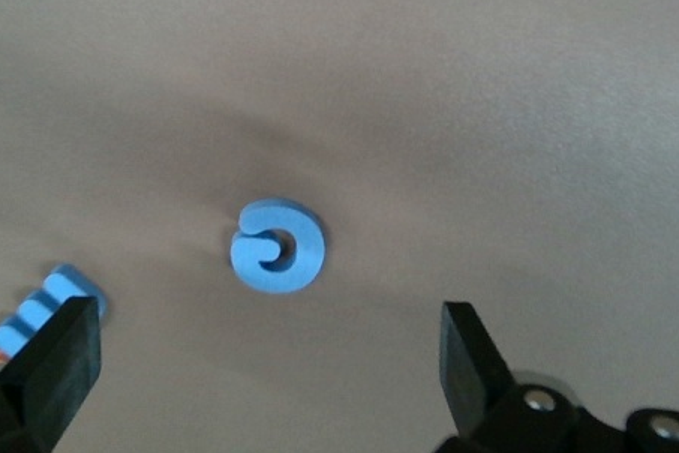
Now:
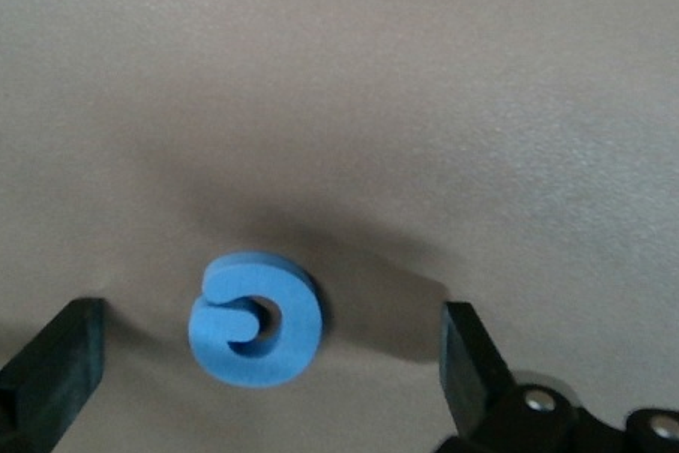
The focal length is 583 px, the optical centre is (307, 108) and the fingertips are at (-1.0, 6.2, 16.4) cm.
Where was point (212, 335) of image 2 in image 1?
[247, 257]
